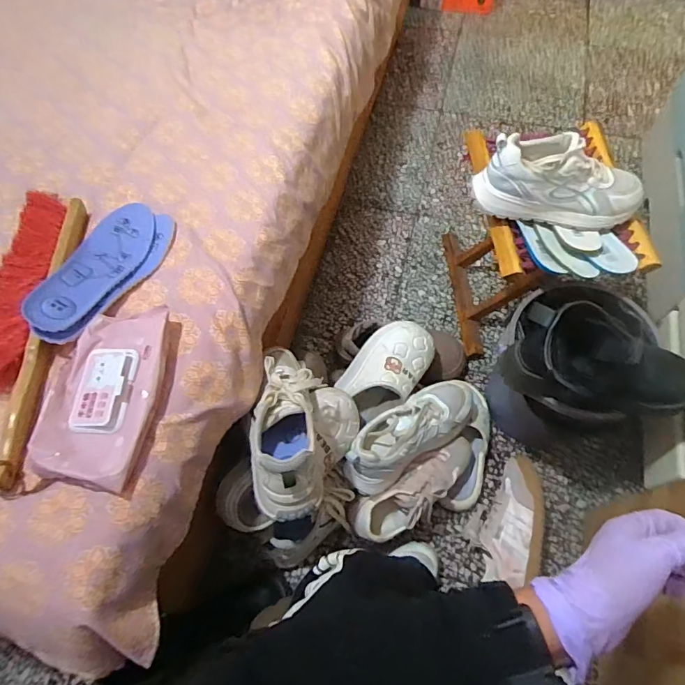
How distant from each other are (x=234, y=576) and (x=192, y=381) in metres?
0.421

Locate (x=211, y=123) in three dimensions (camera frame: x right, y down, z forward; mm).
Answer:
(-217, -363, 767)

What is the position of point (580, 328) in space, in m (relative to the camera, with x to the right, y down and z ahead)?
(0.314, -0.018, 0.609)

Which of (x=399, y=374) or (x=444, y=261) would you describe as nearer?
(x=399, y=374)

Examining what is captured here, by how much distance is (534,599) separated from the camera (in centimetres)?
31.6

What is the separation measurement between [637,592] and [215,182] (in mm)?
683

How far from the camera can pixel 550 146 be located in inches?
27.30

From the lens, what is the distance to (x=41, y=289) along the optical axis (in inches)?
22.29

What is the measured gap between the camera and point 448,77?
142.1 cm

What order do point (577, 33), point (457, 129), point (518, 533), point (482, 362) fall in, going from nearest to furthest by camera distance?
point (518, 533) → point (482, 362) → point (457, 129) → point (577, 33)

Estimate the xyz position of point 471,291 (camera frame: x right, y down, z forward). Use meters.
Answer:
(0.291, -0.115, 1.037)

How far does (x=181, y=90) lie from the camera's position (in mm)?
833

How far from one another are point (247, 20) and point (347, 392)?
0.786 metres

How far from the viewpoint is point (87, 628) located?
47.2cm

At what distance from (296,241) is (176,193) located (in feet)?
0.626

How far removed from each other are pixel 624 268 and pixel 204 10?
951 millimetres

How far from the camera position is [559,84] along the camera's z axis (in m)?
1.382

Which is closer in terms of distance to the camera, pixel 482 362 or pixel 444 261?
pixel 482 362

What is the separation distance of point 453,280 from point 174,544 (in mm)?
770

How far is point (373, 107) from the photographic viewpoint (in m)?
1.374

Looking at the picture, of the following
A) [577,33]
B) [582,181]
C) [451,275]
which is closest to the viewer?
[582,181]

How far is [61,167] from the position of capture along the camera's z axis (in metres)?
0.729

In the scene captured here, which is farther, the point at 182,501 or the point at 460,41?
the point at 460,41
